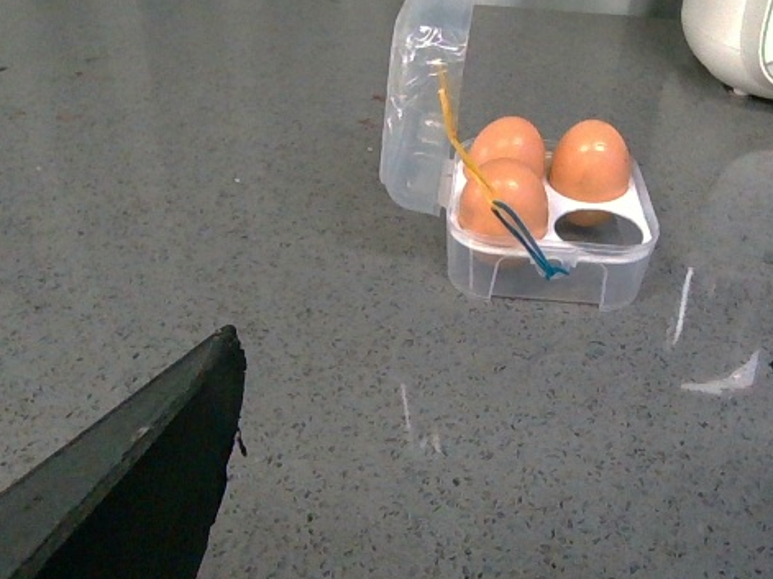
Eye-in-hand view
To bring the tool in line with the smooth brown egg seen at column 512, row 138, nudge it right.
The axial distance from the jaws to the smooth brown egg seen at column 512, row 138 is 227 millimeters.
